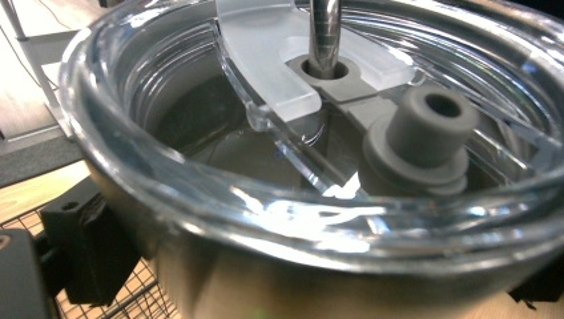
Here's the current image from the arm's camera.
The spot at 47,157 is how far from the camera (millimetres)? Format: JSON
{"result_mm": 1362}

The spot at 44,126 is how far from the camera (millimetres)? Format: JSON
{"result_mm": 1503}

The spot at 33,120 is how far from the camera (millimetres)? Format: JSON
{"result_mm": 1513}

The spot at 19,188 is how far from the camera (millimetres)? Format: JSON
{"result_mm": 386}

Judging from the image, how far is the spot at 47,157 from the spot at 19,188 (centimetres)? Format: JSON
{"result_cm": 124}

